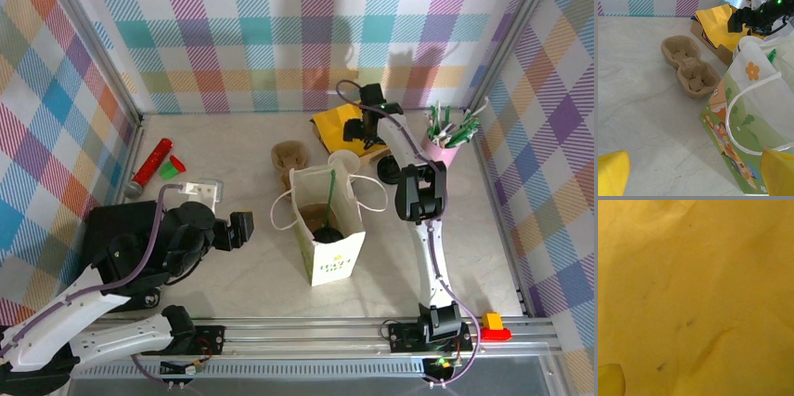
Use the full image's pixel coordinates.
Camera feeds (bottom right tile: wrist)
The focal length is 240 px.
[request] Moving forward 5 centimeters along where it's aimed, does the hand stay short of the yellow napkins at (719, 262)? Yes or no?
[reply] No
